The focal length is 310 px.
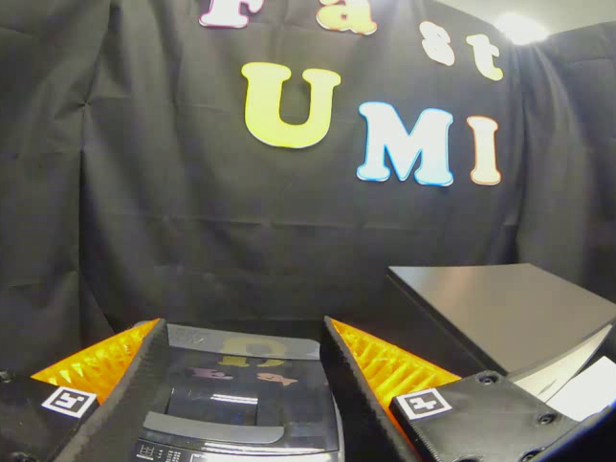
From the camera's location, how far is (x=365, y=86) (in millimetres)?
961

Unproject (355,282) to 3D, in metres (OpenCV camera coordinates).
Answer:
(0.168, 0.207, 1.074)

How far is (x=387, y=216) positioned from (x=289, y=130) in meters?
0.47

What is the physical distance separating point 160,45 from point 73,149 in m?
0.46

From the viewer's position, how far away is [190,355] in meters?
0.49

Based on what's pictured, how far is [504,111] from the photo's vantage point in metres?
1.07

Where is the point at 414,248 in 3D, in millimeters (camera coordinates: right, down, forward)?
(389, 76, 1092)

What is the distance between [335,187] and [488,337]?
0.79m

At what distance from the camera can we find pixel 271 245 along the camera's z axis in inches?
39.10

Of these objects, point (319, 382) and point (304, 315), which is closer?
point (319, 382)

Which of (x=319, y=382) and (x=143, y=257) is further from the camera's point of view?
(x=143, y=257)

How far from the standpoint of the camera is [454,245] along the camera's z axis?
1121 millimetres

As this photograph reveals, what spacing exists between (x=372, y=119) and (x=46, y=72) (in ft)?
3.29

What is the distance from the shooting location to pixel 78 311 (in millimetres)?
706

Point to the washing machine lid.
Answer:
(237, 394)

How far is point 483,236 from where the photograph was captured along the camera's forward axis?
1.14m

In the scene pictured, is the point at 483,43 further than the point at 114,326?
Yes

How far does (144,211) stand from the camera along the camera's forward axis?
81.1 cm

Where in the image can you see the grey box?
(509, 317)
